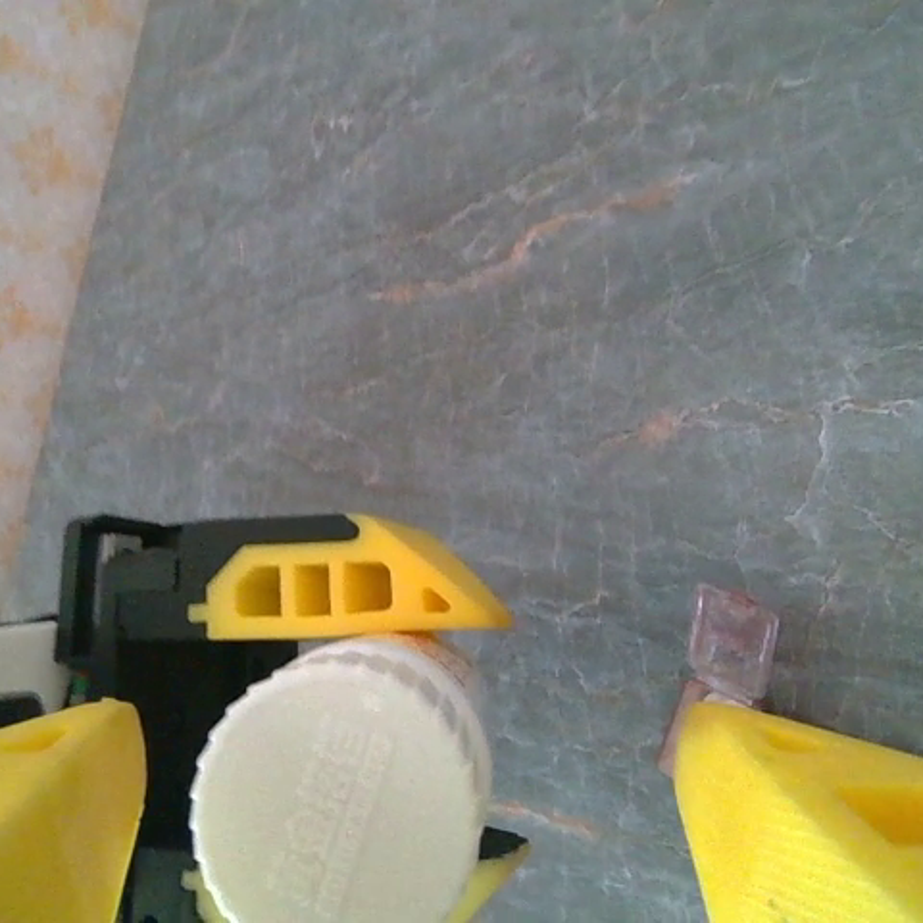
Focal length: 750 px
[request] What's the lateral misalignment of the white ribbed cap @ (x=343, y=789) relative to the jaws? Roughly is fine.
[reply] left 0.01 m
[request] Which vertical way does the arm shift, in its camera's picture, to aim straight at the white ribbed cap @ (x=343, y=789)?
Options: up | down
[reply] down
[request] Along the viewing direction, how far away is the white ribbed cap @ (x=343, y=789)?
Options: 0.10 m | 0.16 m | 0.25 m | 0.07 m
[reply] 0.10 m
